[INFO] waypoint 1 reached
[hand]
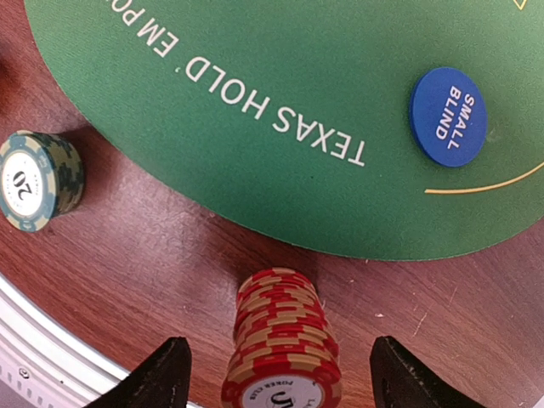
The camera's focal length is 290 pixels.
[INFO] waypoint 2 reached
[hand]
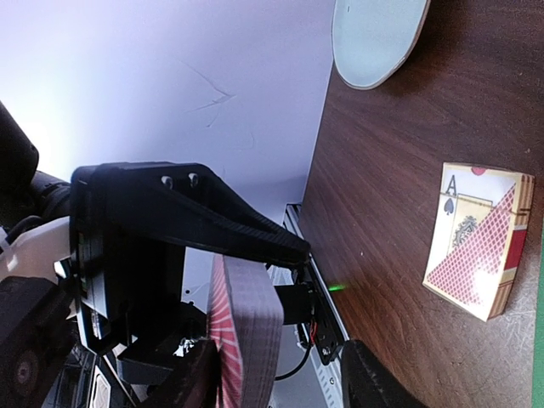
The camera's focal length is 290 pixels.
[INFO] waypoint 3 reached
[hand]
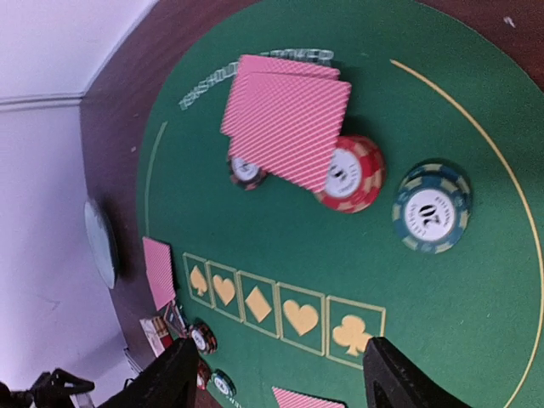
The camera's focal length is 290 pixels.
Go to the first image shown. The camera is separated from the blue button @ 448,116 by 116 mm.
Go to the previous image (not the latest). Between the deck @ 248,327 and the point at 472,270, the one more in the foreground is the deck @ 248,327.
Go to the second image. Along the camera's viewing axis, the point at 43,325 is 65 mm out.
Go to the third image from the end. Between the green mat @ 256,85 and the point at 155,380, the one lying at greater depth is the green mat @ 256,85.
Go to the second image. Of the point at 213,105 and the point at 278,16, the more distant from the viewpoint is the point at 213,105.
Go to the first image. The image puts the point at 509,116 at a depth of 121 mm.
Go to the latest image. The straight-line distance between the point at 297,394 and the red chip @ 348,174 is 212 mm.
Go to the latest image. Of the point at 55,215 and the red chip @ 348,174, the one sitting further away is the point at 55,215.
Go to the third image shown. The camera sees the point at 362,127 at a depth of 154 mm.
